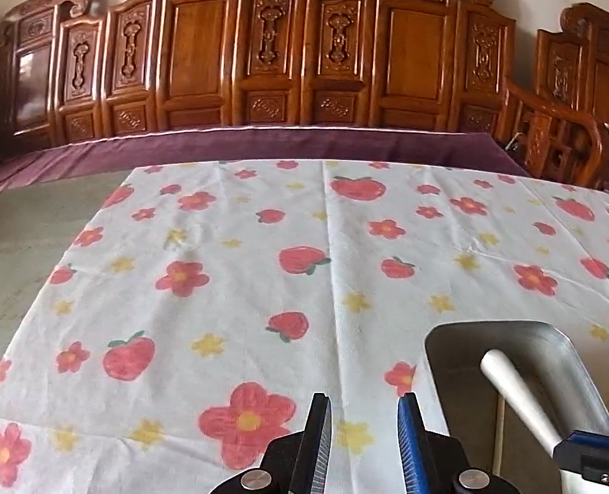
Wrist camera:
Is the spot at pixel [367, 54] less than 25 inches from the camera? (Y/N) N
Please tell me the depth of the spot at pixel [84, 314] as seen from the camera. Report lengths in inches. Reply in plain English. Around 13.5 inches.
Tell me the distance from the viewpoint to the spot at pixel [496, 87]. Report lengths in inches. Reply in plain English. It's about 45.1 inches away.
